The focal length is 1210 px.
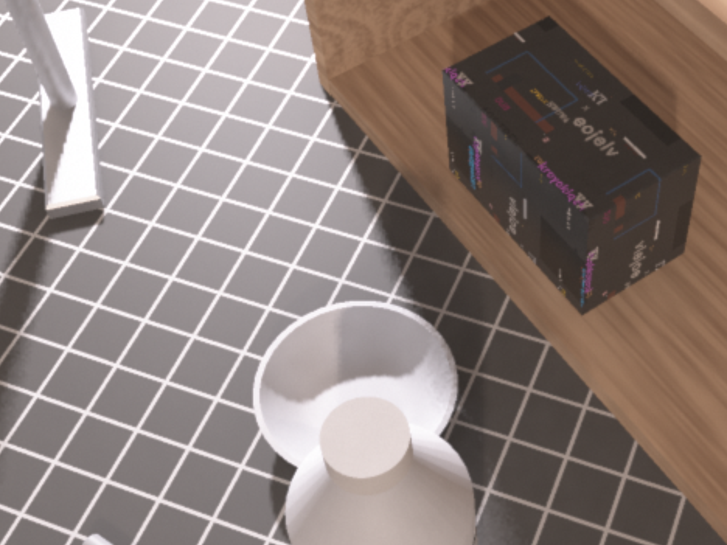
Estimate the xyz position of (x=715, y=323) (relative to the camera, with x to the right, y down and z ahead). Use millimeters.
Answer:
(175, 26, 594)

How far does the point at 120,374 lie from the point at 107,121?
178 mm

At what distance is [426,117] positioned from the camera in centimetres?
69.4

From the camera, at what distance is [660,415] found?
0.568m

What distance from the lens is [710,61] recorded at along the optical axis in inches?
27.48

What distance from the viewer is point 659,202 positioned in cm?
56.6

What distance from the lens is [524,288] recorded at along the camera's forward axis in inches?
24.35

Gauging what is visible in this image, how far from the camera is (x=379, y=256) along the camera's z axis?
2.152 ft

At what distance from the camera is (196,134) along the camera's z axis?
2.369ft

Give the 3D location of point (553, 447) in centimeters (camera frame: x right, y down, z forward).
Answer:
(9.1, 8.4, 57.8)

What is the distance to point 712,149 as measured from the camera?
65.9 centimetres

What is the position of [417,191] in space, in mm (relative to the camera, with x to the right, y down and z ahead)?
(30, -45, 679)

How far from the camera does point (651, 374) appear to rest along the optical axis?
1.906 ft
